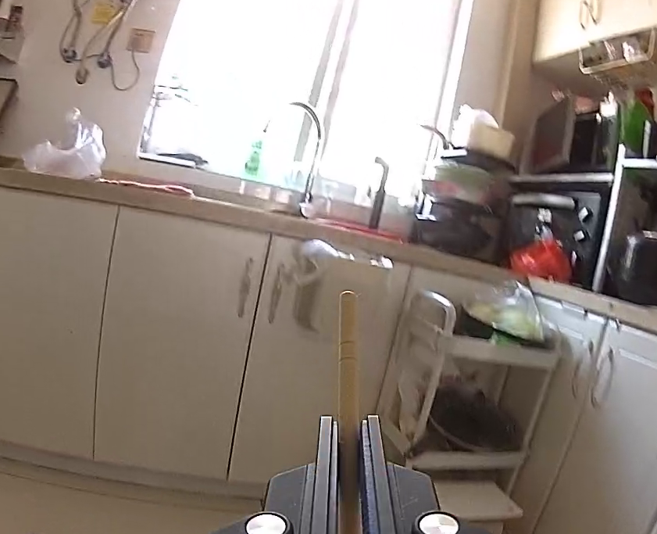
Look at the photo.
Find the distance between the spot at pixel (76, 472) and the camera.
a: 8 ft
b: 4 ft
b: 4 ft
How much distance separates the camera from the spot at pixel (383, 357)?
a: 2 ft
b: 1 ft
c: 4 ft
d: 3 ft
c: 4 ft
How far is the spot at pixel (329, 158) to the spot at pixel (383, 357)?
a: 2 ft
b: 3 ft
b: 3 ft
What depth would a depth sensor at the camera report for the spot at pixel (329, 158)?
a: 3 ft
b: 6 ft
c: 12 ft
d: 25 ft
b: 6 ft
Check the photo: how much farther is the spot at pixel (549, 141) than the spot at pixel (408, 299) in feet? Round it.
1 ft
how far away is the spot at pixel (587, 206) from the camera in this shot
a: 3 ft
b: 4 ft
b: 4 ft
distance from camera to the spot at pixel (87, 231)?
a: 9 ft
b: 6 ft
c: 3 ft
c: 3 ft
